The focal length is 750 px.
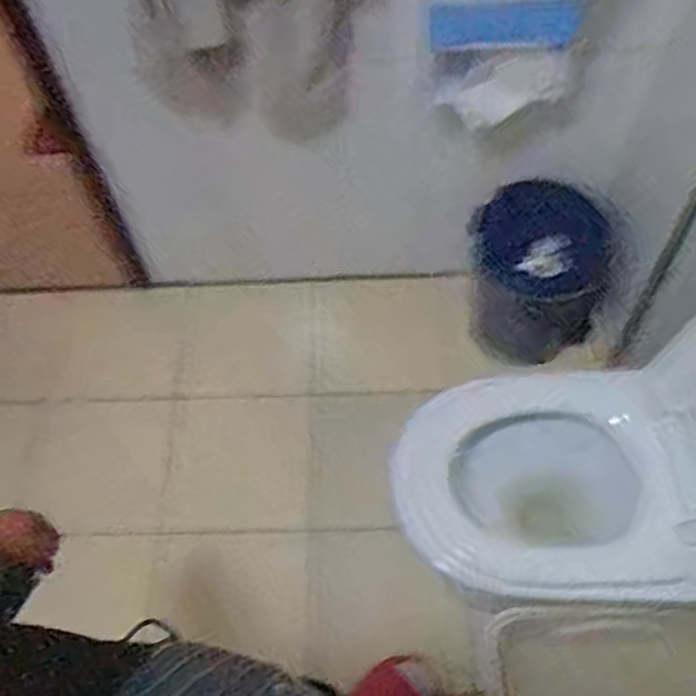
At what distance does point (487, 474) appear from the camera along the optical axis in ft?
3.898

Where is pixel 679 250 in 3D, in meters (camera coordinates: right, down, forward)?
(0.542, -0.159, 1.220)

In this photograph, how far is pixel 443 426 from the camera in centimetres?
118.4

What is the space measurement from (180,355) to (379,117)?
72.8 centimetres

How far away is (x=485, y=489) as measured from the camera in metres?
1.192

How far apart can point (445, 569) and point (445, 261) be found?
0.714 metres

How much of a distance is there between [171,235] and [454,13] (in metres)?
0.747

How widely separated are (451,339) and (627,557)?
0.640m

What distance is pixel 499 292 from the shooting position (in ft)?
4.987

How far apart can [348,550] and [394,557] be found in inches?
3.45

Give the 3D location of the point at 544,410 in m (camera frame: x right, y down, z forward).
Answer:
(0.307, 0.098, 1.169)

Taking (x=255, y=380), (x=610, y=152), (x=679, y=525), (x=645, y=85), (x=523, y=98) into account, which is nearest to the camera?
(x=679, y=525)

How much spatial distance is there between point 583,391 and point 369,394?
1.783 feet

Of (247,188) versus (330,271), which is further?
(330,271)

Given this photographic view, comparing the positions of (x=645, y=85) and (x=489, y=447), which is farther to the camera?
(x=645, y=85)

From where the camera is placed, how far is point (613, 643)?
1.274m

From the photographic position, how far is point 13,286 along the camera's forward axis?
1.683 m

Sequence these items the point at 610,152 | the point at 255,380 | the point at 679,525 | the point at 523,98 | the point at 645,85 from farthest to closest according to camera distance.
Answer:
the point at 255,380 > the point at 610,152 > the point at 645,85 > the point at 523,98 > the point at 679,525

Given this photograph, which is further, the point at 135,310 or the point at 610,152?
the point at 135,310

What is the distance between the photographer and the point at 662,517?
1.048 metres

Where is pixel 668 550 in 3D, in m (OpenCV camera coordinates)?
(0.438, 0.277, 1.020)

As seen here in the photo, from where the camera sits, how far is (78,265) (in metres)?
1.618

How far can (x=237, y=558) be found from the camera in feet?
4.690
